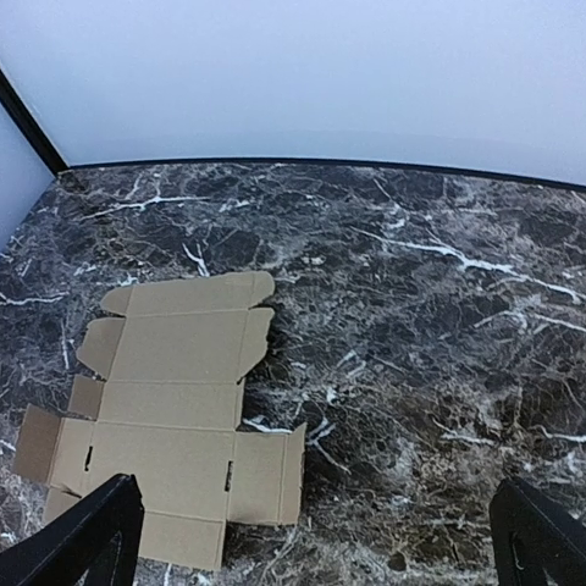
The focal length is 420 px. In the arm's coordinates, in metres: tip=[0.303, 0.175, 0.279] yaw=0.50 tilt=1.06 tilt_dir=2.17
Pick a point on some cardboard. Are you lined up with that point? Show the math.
Cardboard: pixel (177, 353)
Spot straight below the gripper: (377, 533)
Offset right in the image ≈ -0.213 m
Offset up in the image ≈ 0.193 m
Image right, in the arm's axes = (cos(yaw), sin(yaw)) = (cos(0.50), sin(0.50)) = (0.878, 0.479)
Image up, in the arm's axes = (-sin(yaw), cos(yaw)) = (-0.479, 0.878)
Move = offset right × image right + offset up × image up = -0.213 × (0.878, 0.479) + 0.193 × (-0.479, 0.878) = (-0.279, 0.067) m
New position = tip + move = (0.303, 0.175) + (-0.279, 0.067) = (0.024, 0.242) m
Distance to move = √((-0.279)² + 0.067²) = 0.287 m
Lined up (within 0.02 m)? 0.287 ≥ 0.02, so no
